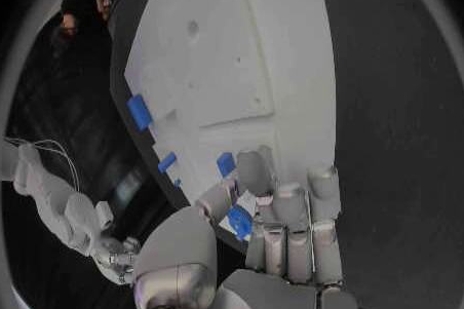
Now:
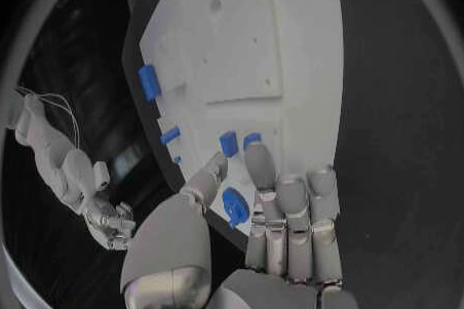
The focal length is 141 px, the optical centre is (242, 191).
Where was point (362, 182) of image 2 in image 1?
[363, 180]
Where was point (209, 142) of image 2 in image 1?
[207, 164]
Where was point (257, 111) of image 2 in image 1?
[250, 129]
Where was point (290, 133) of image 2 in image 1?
[285, 147]
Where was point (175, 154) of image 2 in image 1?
[174, 178]
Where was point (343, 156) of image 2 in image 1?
[341, 159]
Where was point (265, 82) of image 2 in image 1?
[255, 101]
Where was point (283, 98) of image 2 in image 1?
[275, 113]
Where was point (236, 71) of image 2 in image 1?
[224, 93]
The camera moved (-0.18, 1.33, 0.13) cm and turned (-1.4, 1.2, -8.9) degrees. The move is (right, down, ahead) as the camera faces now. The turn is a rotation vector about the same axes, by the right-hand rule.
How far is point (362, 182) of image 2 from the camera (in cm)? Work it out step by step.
Match in image 1: (363, 180)
Lens distortion: too large to triangulate
Depth ≈ 9.8 cm
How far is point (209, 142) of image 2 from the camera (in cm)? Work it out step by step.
Match in image 1: (207, 164)
Lens distortion: too large to triangulate
Depth ≈ 21.1 cm
